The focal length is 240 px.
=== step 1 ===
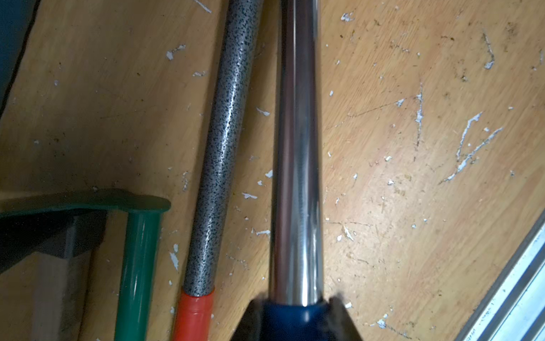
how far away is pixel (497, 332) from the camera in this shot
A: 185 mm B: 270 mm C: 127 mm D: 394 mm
A
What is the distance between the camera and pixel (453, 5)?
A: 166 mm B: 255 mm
A
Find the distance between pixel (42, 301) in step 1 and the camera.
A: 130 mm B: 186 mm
B
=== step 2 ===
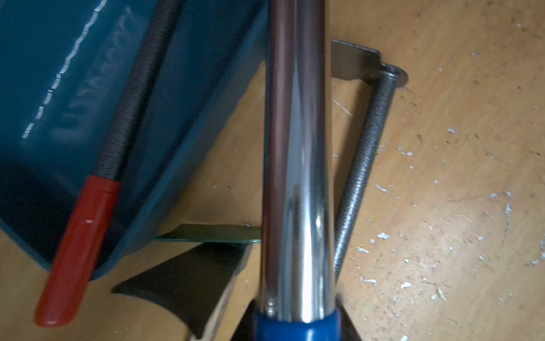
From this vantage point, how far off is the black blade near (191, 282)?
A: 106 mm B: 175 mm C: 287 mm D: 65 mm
B
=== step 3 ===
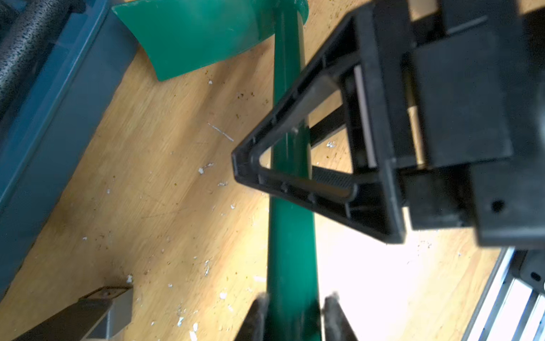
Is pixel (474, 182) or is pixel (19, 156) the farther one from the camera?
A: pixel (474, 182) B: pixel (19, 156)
B
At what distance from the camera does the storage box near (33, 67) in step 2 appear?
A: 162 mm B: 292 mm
B
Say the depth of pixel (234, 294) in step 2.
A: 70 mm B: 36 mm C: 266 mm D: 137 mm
C
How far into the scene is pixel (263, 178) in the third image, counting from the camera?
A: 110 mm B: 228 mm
A
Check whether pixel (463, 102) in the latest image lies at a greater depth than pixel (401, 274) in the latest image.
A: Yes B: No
B
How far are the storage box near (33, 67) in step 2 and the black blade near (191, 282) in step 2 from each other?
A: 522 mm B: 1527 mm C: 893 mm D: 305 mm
D
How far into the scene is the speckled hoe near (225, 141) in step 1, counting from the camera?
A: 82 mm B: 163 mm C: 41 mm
B
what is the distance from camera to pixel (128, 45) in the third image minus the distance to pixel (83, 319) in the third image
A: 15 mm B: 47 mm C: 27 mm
B
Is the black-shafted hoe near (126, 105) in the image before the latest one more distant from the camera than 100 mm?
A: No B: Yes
B
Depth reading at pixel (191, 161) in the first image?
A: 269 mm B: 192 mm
B
